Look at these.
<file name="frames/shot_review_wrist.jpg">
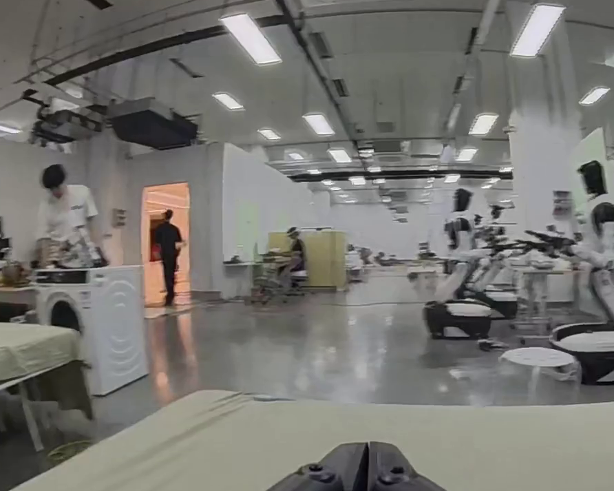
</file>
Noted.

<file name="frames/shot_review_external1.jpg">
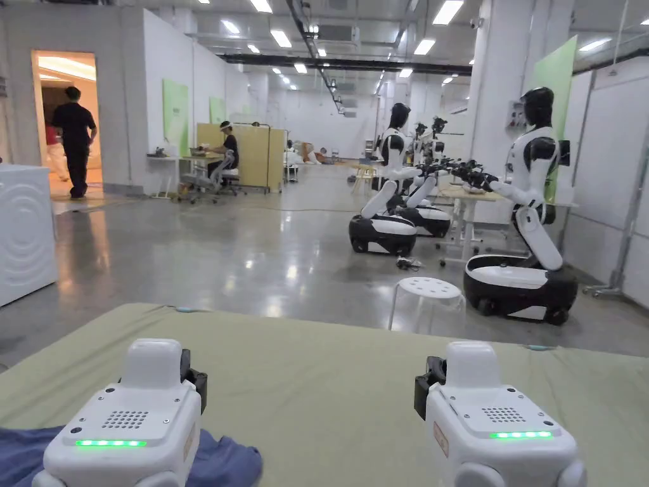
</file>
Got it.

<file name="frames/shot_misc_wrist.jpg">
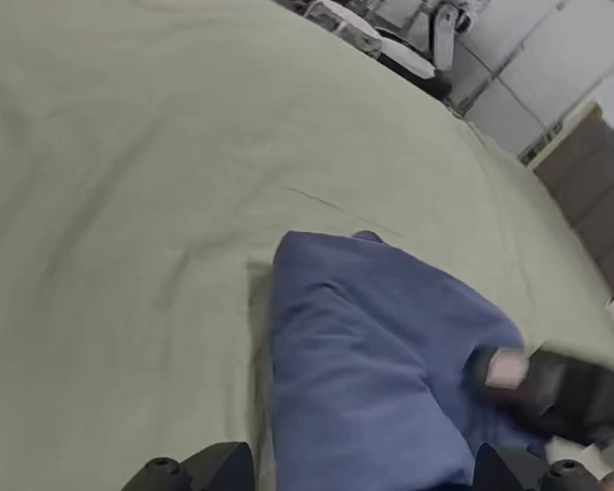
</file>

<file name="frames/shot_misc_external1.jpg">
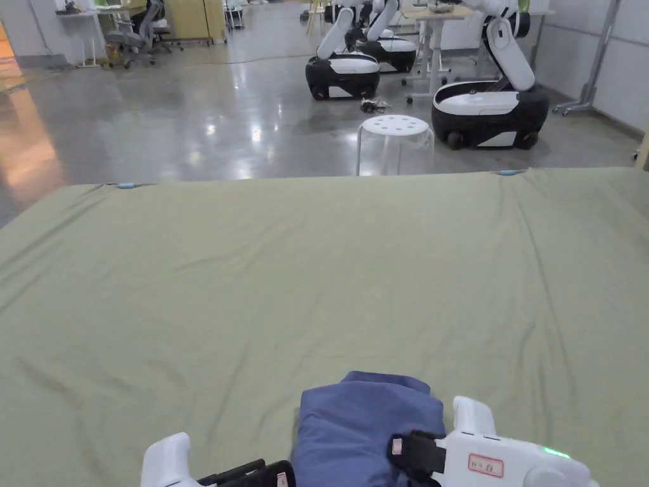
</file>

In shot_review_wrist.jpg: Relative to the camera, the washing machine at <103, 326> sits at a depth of 8 feet.
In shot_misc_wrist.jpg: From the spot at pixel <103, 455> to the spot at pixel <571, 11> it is 13 feet.
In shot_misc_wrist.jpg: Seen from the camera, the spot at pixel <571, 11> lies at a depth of 8 feet.
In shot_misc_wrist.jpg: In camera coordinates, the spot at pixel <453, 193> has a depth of 2 feet.
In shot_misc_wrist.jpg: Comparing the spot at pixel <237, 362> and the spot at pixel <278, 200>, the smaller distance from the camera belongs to the spot at pixel <237, 362>.
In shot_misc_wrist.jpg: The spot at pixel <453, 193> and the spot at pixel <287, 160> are 1 foot apart.
